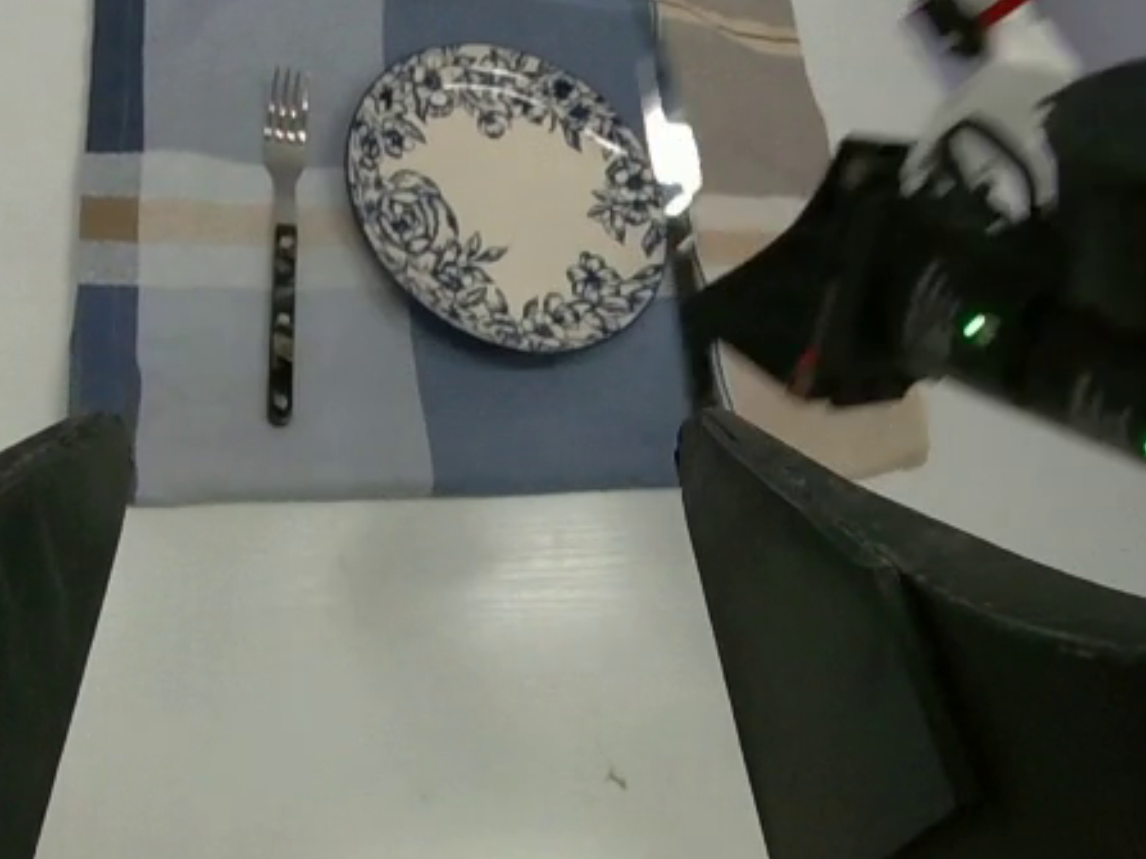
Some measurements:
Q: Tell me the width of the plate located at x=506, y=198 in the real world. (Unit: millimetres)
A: 214 millimetres
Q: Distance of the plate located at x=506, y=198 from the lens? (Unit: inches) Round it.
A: 25 inches
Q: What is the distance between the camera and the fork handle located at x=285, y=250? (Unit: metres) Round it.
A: 0.56 metres
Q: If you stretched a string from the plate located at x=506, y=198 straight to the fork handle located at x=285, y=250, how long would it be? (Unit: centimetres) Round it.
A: 15 centimetres
